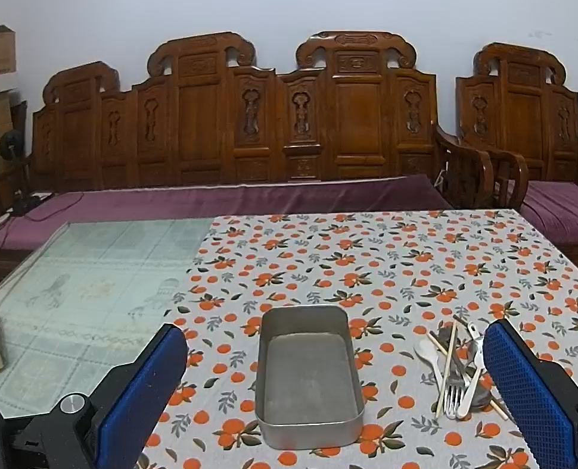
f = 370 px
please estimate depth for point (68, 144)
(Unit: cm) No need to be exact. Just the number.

165

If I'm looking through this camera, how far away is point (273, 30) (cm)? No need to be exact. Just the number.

144

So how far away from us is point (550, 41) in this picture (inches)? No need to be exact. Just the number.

50

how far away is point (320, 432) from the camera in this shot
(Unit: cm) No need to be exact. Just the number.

35

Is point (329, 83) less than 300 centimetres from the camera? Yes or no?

Yes.

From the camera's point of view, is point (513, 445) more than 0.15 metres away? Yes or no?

Yes.

